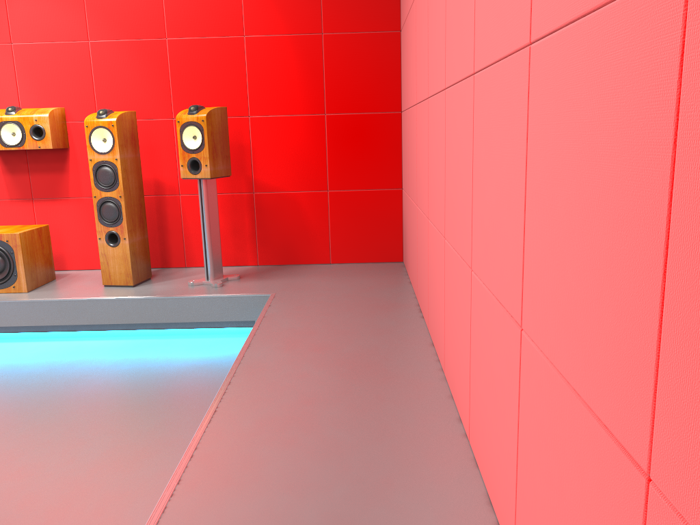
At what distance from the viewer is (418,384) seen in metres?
2.12

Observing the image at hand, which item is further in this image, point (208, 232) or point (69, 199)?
point (69, 199)

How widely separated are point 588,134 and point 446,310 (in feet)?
4.48

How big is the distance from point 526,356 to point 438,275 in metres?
1.21

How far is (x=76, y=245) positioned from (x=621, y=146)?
411 cm

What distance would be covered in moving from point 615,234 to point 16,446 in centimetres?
234

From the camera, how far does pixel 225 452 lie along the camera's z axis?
170 centimetres

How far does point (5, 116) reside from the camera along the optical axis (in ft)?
12.4

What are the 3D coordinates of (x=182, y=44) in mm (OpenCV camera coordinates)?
(-1076, -1395, 3885)

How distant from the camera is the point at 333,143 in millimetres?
4000

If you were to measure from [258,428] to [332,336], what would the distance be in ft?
2.83

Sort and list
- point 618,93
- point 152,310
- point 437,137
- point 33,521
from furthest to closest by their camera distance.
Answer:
point 152,310 > point 437,137 > point 33,521 > point 618,93

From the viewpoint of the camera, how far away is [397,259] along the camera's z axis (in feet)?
13.6

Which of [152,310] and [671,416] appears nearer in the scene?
[671,416]

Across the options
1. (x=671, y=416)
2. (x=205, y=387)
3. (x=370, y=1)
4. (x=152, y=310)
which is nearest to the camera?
(x=671, y=416)

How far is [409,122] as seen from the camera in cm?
342

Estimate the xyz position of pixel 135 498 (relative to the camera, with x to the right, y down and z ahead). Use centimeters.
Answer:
(-68, 75, 193)

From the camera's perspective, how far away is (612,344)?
71 cm

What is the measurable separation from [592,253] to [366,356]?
1.70 metres

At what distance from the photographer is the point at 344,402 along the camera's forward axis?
200 cm

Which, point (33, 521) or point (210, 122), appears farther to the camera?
point (210, 122)

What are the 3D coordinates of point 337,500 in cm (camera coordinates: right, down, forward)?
(-3, 57, 146)

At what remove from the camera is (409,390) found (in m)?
2.07
